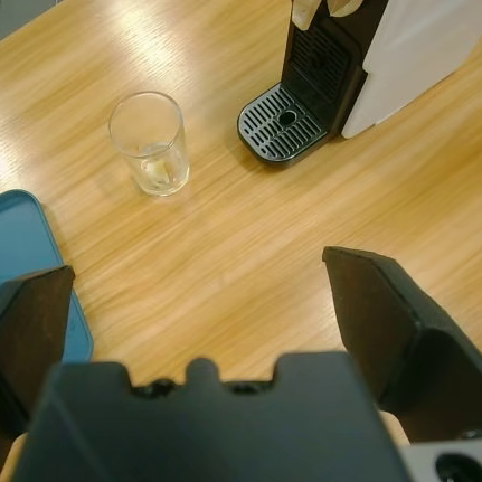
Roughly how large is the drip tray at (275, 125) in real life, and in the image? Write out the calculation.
Physical span ≈ 8.2 cm
Edge pixels: (251, 101), (302, 152)
Span in pixels = √((302 − 251)² + (152 − 101)²) = 72 px
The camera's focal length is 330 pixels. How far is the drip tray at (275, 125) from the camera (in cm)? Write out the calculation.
Distance = focal length × physical span ÷ span in pixels = 330 × 8.2 ÷ 72 = 37.6 cm
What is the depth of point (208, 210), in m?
0.379
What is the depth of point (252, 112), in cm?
37.0
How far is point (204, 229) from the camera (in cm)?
37.5
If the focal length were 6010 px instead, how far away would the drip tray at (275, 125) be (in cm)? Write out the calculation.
Distance = focal length × physical span ÷ span in pixels = 6010 × 8.2 ÷ 72 = 684.5 cm
